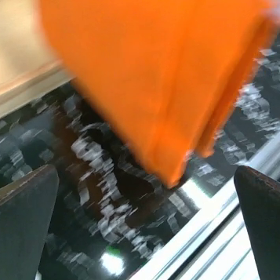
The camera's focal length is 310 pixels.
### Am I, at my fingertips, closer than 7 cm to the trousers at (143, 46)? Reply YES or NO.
NO

